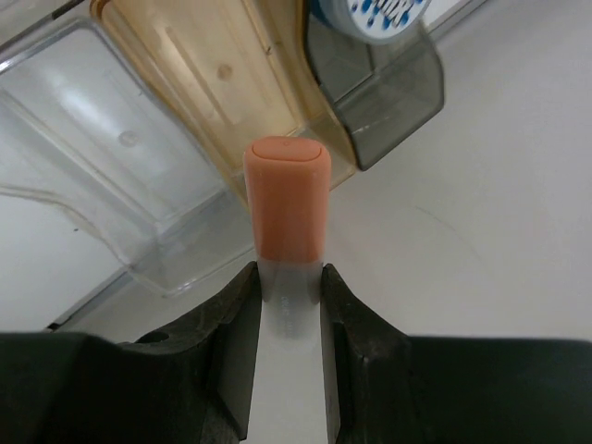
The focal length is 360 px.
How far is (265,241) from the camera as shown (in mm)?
113

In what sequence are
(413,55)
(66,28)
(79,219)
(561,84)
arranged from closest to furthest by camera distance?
1. (66,28)
2. (413,55)
3. (79,219)
4. (561,84)

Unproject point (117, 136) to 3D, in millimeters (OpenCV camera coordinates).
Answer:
(-116, -51, 223)

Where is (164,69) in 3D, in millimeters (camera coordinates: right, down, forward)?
(-82, -88, 212)

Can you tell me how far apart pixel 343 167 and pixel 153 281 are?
0.179 meters

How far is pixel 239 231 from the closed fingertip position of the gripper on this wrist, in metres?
0.147

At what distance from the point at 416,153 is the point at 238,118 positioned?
0.149 metres

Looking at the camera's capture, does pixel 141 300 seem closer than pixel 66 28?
No

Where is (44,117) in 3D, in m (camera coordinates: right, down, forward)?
(-0.142, -0.056, 0.197)

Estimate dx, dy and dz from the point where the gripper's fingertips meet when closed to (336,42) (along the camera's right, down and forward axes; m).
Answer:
(0.023, -0.113, 0.043)

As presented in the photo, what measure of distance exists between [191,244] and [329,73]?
0.576 feet

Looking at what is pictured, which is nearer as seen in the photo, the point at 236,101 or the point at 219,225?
the point at 236,101

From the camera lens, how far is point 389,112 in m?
0.234

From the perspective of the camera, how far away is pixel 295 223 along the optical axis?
107mm

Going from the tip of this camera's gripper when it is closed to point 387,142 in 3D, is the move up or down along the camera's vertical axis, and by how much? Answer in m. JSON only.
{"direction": "up", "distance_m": 0.071}

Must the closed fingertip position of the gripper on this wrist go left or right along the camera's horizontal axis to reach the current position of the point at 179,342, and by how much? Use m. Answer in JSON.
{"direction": "left", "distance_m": 0.017}

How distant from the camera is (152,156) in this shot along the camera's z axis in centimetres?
24.4

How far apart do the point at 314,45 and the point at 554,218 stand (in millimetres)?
188

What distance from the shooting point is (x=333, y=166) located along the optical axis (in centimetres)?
25.6

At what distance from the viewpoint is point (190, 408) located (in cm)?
6.0

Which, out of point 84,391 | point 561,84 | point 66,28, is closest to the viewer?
point 84,391

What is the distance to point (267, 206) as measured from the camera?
0.102 m

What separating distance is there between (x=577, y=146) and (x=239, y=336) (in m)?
0.276

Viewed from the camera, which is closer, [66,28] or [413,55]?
[66,28]

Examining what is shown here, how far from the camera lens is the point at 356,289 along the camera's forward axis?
0.263 m

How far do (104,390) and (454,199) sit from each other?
0.268m

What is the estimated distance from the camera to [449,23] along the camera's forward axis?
0.983 ft
